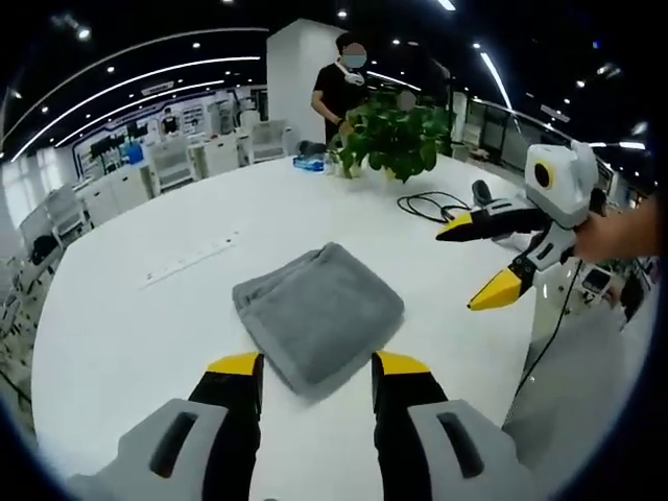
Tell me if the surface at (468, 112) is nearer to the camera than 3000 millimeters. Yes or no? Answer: no
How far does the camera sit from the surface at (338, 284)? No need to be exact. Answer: 309 millimeters
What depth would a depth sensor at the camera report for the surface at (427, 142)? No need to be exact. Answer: 564 millimeters
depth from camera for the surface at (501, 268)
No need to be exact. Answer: 394 millimeters
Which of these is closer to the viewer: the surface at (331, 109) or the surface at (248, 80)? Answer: the surface at (331, 109)
